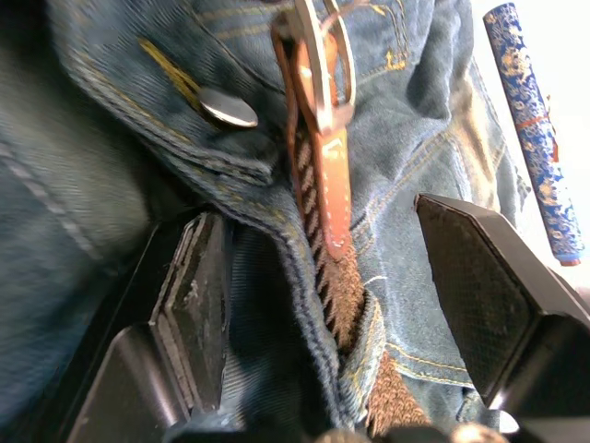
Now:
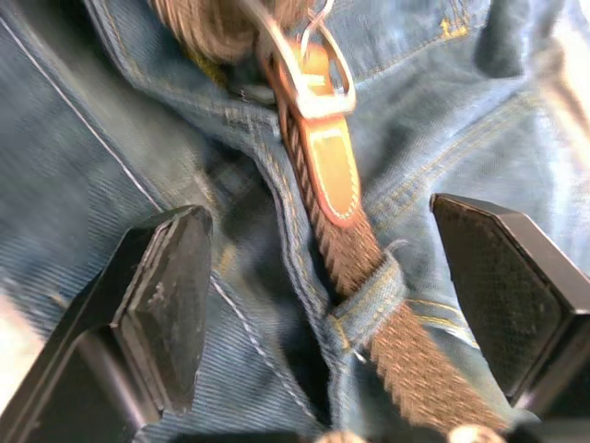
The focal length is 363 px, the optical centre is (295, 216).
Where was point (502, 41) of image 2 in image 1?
[432, 82]
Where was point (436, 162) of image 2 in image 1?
[381, 194]
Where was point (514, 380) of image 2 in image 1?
on the gripper
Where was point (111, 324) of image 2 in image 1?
on the gripper
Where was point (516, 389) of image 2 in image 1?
on the gripper
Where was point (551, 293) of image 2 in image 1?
on the gripper
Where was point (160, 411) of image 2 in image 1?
on the gripper
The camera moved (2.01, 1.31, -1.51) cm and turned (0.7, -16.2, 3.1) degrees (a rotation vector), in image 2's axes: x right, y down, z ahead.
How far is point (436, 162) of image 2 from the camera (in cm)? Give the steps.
Match in image 1: (381, 194)
Lens distortion: small
Without the rotation = (381, 194) rotated by (-0.7, 16.2, -3.1) degrees = (499, 188)
Parallax in x = 499 − 436 = 63 px
Pixels from centre = 499 − 295 = 204 px
Depth = (focal length × move right − pixels from centre × move ahead) ÷ parallax = (363 × 2.01 − 204 × (-1.51)) ÷ 63 = (729.63 − (-308.04)) ÷ 63 = 1037.67 ÷ 63 = 16.5 cm
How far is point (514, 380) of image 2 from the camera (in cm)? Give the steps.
Match in image 1: it moves with the camera, so can't triangulate
Depth by eye ≈ 6.9 cm
